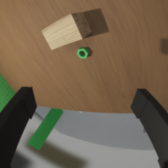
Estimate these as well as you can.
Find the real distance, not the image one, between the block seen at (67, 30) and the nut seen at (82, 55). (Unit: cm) ~9.1 centimetres
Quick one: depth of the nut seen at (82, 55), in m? ~0.240 metres
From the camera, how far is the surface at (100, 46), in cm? ~21.3 centimetres
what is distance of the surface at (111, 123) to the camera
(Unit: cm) ~218.8 centimetres
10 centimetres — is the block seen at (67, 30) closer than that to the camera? no
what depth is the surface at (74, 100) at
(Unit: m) ~0.414 metres
